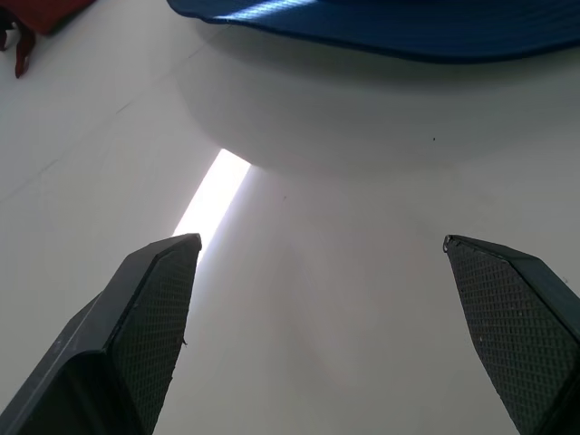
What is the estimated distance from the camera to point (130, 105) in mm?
253

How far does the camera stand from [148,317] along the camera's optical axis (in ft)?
0.221

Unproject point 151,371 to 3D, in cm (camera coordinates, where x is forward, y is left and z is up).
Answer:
(6.9, 2.7, -3.0)

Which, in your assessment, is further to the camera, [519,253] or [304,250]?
[304,250]

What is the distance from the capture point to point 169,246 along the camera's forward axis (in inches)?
3.18

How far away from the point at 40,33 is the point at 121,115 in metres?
0.219

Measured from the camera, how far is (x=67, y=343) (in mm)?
57

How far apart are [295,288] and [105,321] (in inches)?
3.43

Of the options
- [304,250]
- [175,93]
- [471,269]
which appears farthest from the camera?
[175,93]

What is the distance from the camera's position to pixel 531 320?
0.219 feet

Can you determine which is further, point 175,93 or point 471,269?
point 175,93

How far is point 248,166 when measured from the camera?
18.6cm

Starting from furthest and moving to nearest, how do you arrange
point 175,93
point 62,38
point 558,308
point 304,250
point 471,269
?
point 62,38, point 175,93, point 304,250, point 471,269, point 558,308

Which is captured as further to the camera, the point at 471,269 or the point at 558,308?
the point at 471,269

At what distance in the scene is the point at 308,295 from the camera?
13.6cm

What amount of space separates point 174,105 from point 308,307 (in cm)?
16.9

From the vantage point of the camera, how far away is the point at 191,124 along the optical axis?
0.218m

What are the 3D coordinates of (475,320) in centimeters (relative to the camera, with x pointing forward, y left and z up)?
(8.7, -4.6, -2.5)

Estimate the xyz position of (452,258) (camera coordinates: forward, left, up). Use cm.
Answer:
(10.0, -4.6, -1.1)

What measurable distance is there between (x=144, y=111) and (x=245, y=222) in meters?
0.132

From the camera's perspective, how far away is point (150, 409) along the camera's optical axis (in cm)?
6.8

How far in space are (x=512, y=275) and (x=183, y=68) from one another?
0.242m
